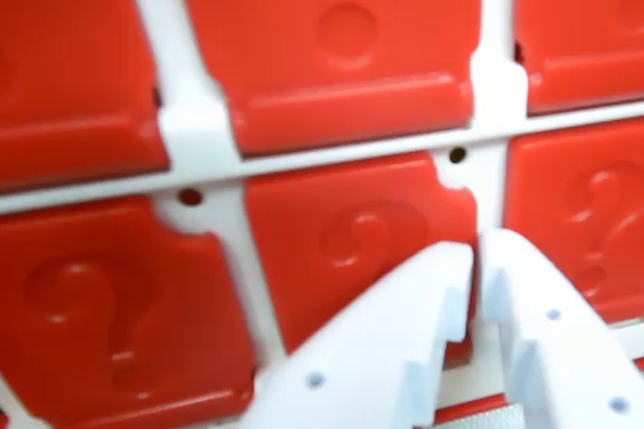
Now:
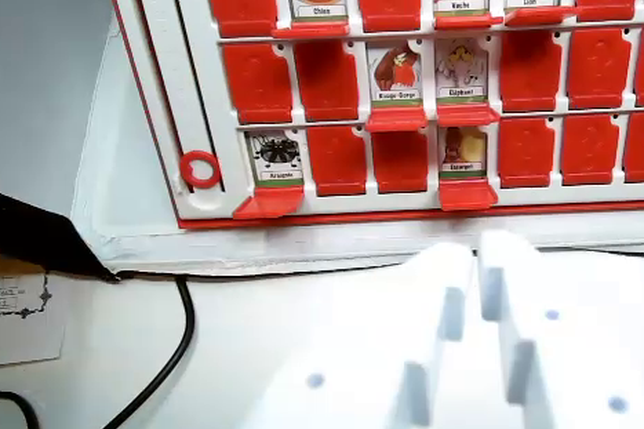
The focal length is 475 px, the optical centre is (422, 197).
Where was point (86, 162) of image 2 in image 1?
out of view
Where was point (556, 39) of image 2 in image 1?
out of view
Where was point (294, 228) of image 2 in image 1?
out of view
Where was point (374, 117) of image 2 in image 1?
out of view
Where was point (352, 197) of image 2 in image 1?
out of view
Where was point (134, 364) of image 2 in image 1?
out of view
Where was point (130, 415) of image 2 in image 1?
out of view
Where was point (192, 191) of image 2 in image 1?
out of view
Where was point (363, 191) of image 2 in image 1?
out of view
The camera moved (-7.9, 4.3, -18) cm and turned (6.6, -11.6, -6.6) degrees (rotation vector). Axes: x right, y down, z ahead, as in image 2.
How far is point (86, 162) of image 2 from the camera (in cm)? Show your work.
In image 1: out of view, so can't triangulate
Estimated depth ≈ 27.7 cm
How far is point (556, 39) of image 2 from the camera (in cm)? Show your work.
In image 1: out of view, so can't triangulate
Estimated depth ≈ 22.1 cm
